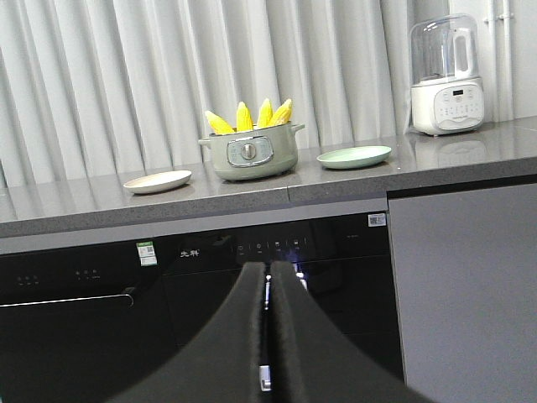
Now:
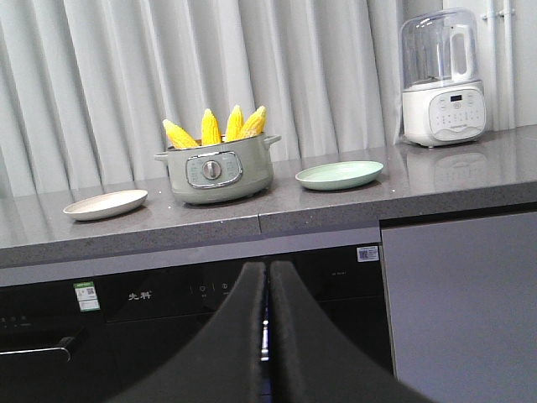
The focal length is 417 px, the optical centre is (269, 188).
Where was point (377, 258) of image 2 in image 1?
[385, 223]
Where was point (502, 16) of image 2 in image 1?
[502, 19]
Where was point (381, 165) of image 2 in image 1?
[390, 149]
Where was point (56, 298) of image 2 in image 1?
[122, 255]
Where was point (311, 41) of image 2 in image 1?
[331, 43]
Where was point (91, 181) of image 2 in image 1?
[135, 166]
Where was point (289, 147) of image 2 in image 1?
[310, 137]
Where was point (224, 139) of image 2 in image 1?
[255, 128]
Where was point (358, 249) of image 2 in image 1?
[369, 216]
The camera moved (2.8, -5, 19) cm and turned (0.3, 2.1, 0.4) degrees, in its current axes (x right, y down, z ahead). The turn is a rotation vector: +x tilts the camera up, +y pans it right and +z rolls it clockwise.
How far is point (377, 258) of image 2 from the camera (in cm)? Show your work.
Same point in image 1: (385, 223)
Lens distortion: small
Corrected for the turn = (385, 223) rotated by (-0.3, -2.1, -0.4) degrees = (369, 224)
Shift in y = 224 - 258 = -34 px
Pixels from centre = 224 - 188 = 36 px
Depth = (focal length * move down - pixels from centre * move ahead) / shift = (417 * (-5) - 36 * 19) / (-34) = (-2085 - 684) / (-34) = -2769 / (-34) = 81.4 cm
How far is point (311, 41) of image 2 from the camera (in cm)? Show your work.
Same point in image 1: (331, 43)
Lens distortion: small
Corrected for the turn = (331, 43) rotated by (-0.3, -2.1, -0.4) degrees = (314, 46)
Shift in y = 46 - 41 = 5 px, too small to triangulate
Depth by eye ≈ 132.6 cm
